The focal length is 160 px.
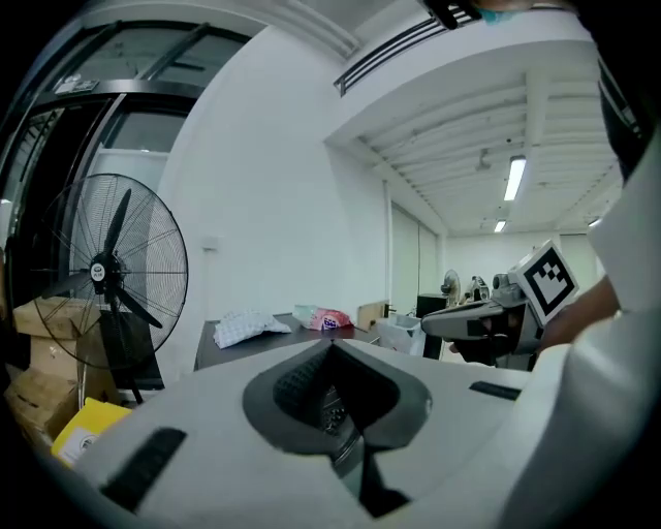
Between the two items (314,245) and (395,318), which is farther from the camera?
(395,318)

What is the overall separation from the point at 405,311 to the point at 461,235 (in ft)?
12.063

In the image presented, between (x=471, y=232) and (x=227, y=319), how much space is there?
6141mm

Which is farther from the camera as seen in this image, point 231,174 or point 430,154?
point 430,154

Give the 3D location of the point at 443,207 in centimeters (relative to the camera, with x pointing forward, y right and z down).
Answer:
(308.9, 265.6, -131.9)

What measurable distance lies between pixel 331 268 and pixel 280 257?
0.489 metres

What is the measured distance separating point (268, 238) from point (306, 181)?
611 mm

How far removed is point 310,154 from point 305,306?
4.425ft

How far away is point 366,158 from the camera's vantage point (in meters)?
1.738

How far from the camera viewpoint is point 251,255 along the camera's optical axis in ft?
3.195

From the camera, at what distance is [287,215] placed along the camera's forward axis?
114.2 centimetres

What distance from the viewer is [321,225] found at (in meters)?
1.353

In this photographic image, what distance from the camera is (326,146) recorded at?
139.8 cm

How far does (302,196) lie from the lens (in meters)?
1.221

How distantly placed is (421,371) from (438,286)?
535.6 centimetres

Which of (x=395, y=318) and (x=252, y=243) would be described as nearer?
(x=252, y=243)

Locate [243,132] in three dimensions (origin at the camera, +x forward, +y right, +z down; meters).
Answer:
(0.871, -0.653, -0.976)

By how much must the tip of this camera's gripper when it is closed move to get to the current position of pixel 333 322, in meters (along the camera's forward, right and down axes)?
(0.508, 0.002, 0.193)

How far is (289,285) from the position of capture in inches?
45.29

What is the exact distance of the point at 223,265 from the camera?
0.861 metres

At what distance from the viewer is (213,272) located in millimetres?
819

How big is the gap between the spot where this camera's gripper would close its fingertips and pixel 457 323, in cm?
13.4

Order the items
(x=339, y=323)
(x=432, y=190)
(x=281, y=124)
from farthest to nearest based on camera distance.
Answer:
(x=432, y=190), (x=281, y=124), (x=339, y=323)

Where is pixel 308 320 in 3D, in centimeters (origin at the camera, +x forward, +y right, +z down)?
(62.3, -9.3, 24.1)

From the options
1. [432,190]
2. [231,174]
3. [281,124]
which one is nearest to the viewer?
[231,174]

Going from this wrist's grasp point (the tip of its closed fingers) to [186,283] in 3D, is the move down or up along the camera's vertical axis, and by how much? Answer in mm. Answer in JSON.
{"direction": "down", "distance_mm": 40}

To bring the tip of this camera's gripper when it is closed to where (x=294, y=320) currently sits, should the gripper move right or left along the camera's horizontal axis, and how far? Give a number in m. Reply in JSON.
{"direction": "left", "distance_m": 0.181}
